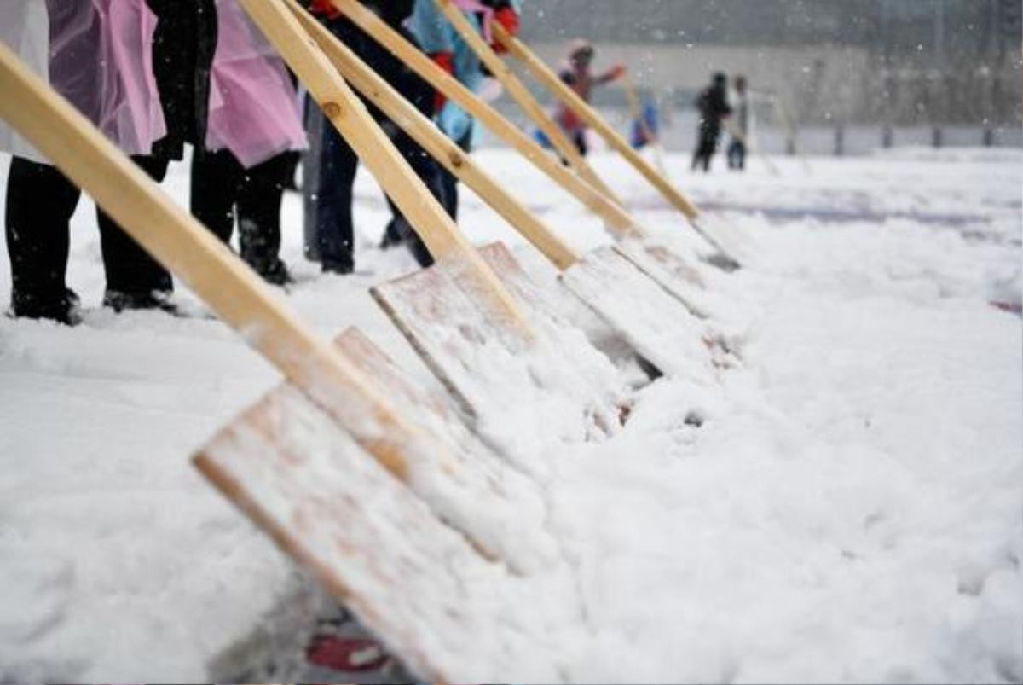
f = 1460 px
Tell me the distance from the viewpoint to the wooden snow shovel seen at (607, 132).
1: 2.66 m 2: 4.87 m 3: 8.90 m 4: 1.46 m
Answer:
2
For the black trousers seen at (348, 163) and the dark shoe seen at (139, 301), which is farther from the camera?
1: the black trousers 2: the dark shoe
Answer:
1
Does the point at (577, 560) or the orange glove seen at (447, 67) sit farther from the camera?
1: the orange glove seen at (447, 67) 2: the point at (577, 560)
Answer:
1
What's the camera depth reading for the point at (161, 139)?
1: 7.48 m 2: 1.75 m 3: 0.85 m 4: 3.62 m
Answer:
4
What's the z-distance of the point at (74, 503) from the camera?
1: 2.69 m 2: 3.92 m
Answer:
1
How far off is the dark shoe seen at (139, 301) from the wooden snow shovel seen at (607, 132)?
1: 0.30 m 2: 0.55 m 3: 0.98 m 4: 1.76 m
Answer:
4
